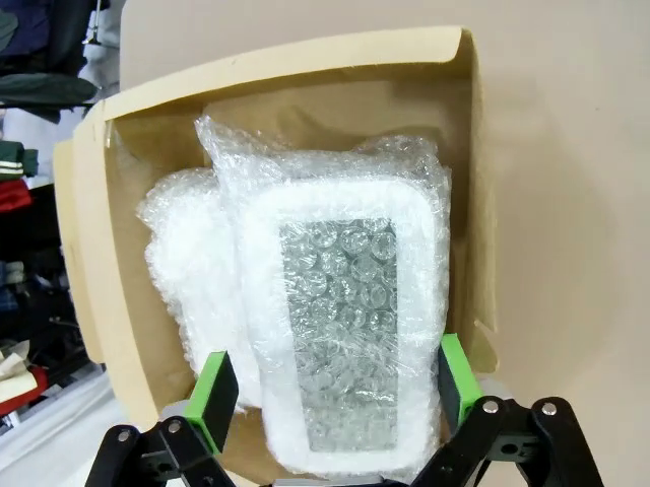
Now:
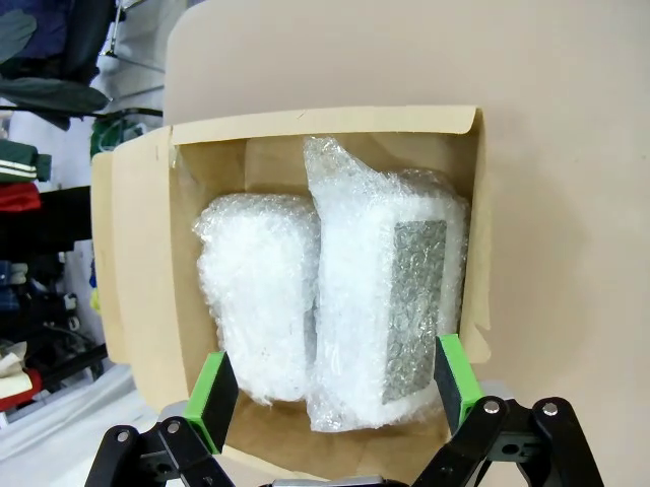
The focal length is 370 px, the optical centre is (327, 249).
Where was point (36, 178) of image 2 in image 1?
[23, 174]
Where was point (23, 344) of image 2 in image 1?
[26, 343]
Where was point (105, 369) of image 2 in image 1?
hidden
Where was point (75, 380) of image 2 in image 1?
[86, 372]
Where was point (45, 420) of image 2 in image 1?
[54, 417]
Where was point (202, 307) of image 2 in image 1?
[160, 305]
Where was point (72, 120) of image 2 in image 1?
[62, 112]
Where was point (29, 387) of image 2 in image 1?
[35, 385]
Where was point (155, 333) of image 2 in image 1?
[115, 335]
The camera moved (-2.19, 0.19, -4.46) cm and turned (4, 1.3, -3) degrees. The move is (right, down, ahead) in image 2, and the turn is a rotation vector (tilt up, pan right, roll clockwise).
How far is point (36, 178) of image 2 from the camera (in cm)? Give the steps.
In image 1: (23, 174)
Lens distortion: too large to triangulate
Depth: about 77.6 cm
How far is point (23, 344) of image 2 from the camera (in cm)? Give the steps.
In image 1: (26, 343)
Lens distortion: too large to triangulate
Depth: about 95.1 cm
